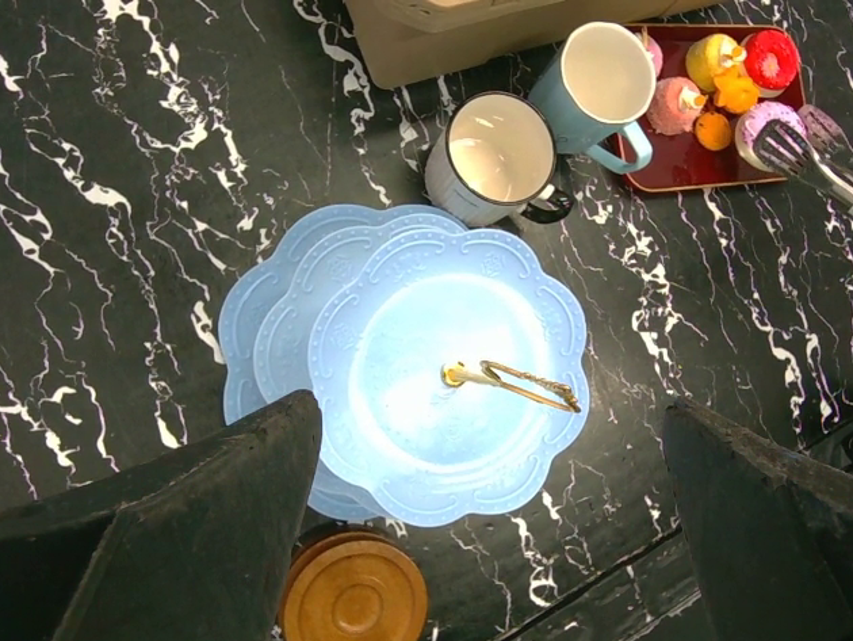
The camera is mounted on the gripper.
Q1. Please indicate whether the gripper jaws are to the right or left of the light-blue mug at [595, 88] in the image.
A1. Left

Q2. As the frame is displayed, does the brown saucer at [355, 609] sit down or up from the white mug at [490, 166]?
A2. Down

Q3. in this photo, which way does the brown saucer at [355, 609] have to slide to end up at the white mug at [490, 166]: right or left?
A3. Right

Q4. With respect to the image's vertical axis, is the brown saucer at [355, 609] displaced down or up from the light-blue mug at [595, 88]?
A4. Down

